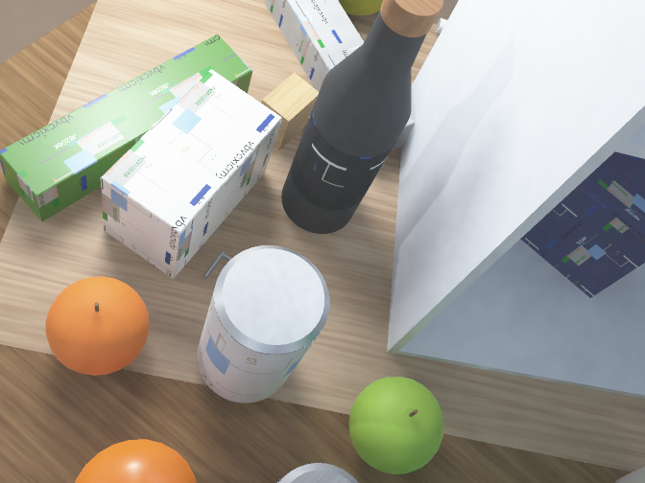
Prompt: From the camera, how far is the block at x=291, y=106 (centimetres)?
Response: ~57.2 centimetres

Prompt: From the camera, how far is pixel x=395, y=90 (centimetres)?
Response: ~43.6 centimetres

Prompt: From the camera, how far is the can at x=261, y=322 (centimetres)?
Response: ~40.5 centimetres

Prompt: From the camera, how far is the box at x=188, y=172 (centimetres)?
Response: ~48.6 centimetres

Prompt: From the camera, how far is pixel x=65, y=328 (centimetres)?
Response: ~44.9 centimetres

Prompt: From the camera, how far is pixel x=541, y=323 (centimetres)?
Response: ~58.2 centimetres

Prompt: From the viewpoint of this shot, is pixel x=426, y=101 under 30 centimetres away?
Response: nope

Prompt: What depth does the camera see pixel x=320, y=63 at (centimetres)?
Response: ~61.3 centimetres

